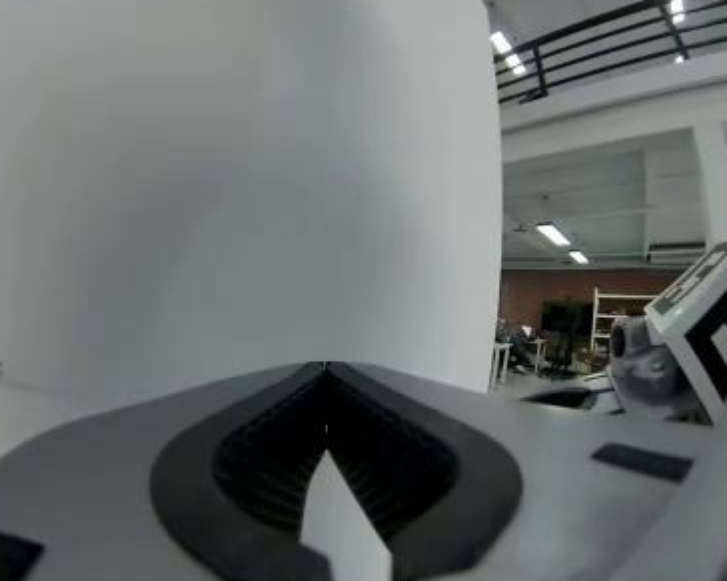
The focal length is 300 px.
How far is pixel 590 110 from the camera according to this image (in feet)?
5.88

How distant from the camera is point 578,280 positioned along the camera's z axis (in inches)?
239.46

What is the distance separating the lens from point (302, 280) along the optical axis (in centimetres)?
30.5

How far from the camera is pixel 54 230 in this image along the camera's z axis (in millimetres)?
151

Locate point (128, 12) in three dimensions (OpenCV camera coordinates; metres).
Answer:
(-0.200, -0.228, 0.139)

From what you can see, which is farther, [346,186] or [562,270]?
[562,270]

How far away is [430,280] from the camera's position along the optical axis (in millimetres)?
460

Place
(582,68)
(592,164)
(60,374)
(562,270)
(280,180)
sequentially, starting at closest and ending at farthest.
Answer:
(60,374)
(280,180)
(592,164)
(582,68)
(562,270)

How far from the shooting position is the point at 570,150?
76.81 inches

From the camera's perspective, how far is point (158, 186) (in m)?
0.20

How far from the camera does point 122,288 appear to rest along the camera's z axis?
19.3 centimetres

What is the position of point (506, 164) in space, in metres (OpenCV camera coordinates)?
(1.279, -1.042, 2.384)

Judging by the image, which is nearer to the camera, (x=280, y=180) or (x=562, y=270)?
(x=280, y=180)

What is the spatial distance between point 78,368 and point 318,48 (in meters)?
0.40

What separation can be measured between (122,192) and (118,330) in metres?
0.11

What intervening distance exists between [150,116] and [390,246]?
0.31 m

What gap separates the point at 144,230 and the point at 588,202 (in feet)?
14.71

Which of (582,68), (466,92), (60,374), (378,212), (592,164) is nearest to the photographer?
(60,374)

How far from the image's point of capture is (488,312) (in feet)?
2.02

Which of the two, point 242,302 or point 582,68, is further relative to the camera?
point 582,68

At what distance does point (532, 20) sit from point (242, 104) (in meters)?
6.72

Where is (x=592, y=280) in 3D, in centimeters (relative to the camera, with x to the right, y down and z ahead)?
(490.4, 0.1, 586.5)

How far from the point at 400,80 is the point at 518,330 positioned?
284.10 inches
